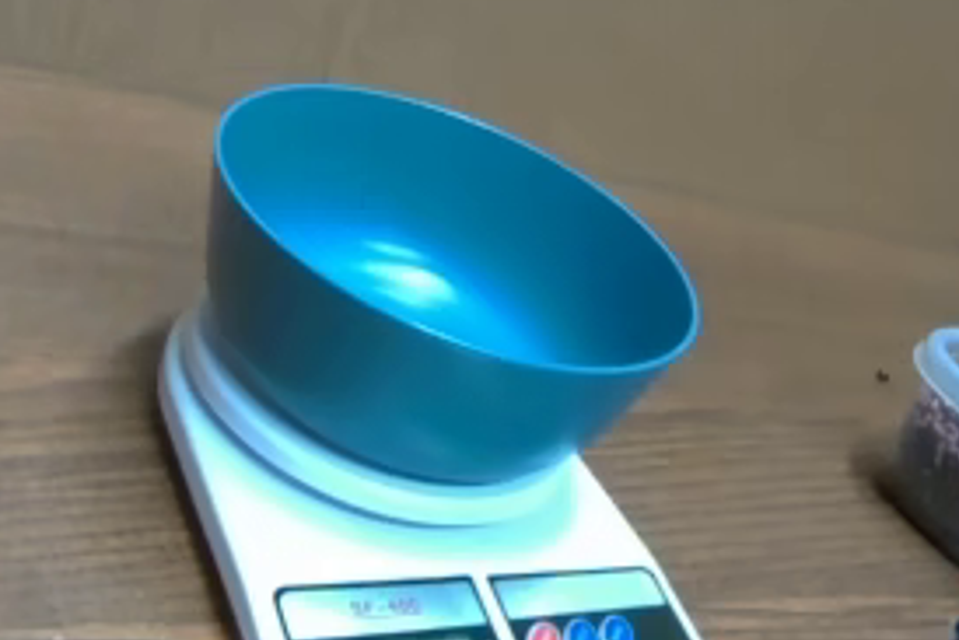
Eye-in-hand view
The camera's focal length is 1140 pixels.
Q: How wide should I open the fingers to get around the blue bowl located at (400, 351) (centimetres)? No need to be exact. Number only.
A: 14
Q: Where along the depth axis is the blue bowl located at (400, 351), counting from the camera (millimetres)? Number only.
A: 309
